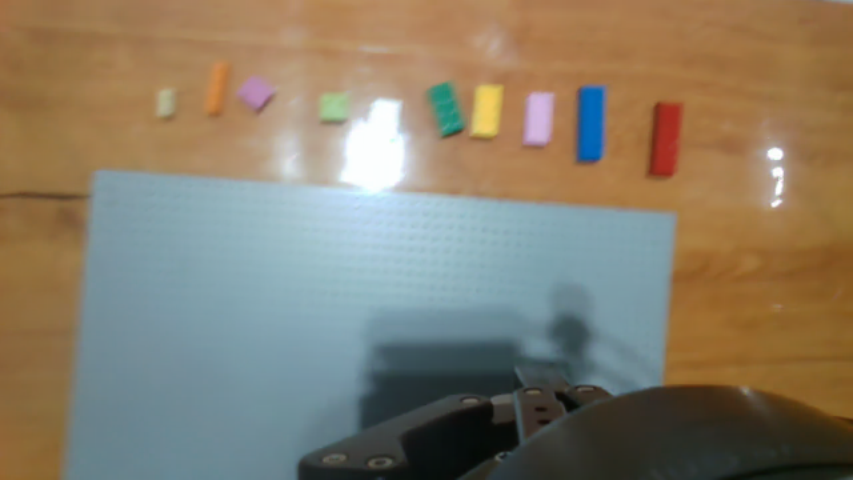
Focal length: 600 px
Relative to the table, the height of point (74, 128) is 0.0 inches.
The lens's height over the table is 15.8 inches.
